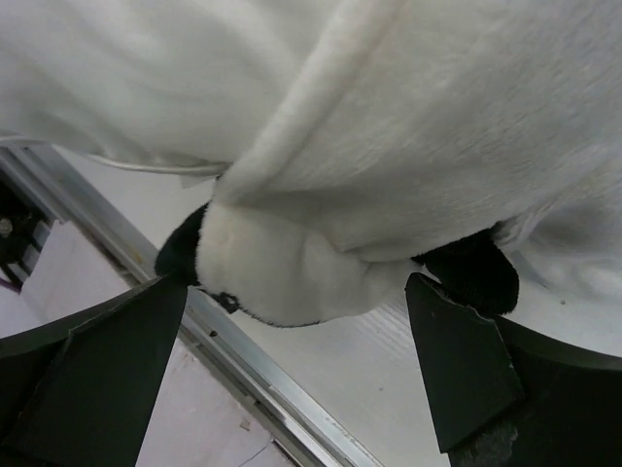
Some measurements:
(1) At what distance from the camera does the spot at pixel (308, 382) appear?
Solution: ~27.2 cm
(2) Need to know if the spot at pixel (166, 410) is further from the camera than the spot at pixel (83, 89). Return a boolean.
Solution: True
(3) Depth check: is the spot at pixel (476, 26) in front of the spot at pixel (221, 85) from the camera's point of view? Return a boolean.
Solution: True
